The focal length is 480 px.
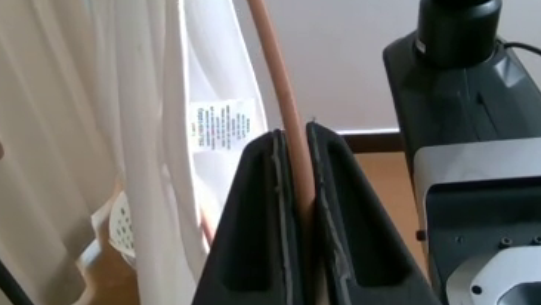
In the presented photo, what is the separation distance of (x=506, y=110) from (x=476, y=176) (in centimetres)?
9.8

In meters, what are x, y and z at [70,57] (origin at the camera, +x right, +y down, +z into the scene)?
(-0.474, -0.226, 1.119)

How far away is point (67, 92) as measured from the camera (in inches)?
44.49

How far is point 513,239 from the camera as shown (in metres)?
0.41

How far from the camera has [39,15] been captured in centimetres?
99.5

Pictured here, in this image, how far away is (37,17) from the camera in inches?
39.00

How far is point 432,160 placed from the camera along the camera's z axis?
45.6cm

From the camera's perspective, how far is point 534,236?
410 millimetres

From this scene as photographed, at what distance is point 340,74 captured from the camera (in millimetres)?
1519

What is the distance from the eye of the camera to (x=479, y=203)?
1.413ft

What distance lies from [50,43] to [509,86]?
92.7cm

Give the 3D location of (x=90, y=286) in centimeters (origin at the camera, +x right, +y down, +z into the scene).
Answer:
(-53.4, 39.8, 139.2)

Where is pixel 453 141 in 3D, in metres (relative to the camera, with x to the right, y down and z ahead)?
(0.178, -0.011, 0.471)

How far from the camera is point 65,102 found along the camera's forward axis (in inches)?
44.47
